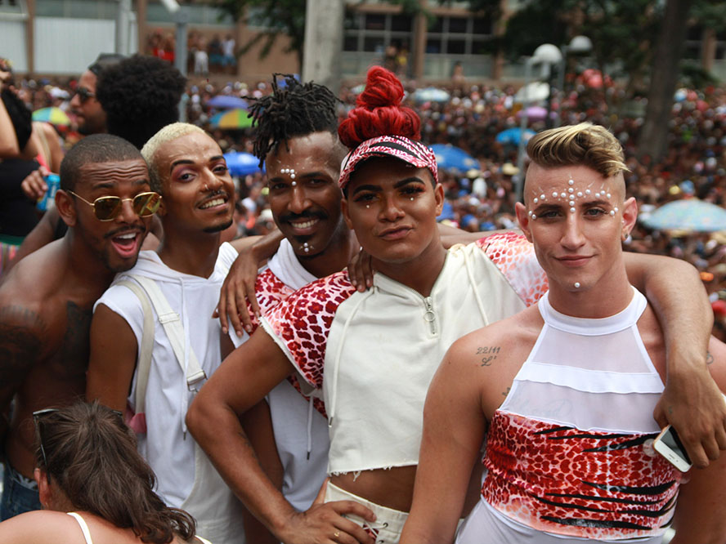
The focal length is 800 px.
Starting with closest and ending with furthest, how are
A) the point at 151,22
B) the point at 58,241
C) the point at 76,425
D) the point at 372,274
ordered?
1. the point at 76,425
2. the point at 372,274
3. the point at 58,241
4. the point at 151,22

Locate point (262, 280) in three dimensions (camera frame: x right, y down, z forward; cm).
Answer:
(-37, 3, 293)

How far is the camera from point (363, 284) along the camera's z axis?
8.50 feet

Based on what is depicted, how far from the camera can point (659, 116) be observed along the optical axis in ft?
72.7

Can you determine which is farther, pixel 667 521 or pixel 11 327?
pixel 11 327

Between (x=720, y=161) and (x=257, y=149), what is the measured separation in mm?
23163

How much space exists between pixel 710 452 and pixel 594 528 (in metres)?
0.36

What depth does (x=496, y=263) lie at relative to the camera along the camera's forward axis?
2.59 m

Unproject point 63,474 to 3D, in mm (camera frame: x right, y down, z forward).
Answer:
(-790, 536, 2100)

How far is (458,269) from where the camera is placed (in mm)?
2582

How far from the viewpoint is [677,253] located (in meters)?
11.4

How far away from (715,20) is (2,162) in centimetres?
2332

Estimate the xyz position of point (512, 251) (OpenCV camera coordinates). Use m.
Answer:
(0.48, -0.06, 2.59)

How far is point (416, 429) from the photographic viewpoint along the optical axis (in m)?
2.45

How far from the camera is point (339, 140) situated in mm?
2843

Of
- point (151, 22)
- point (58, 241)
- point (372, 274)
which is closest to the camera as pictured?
point (372, 274)

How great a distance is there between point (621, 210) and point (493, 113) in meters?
27.5

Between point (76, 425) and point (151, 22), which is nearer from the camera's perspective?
point (76, 425)

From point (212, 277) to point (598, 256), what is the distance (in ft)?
5.17

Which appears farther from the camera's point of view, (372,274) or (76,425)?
(372,274)

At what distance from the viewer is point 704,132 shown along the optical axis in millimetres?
27188

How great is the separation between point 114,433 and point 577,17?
85.5 feet

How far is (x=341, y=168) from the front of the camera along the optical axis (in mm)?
2743
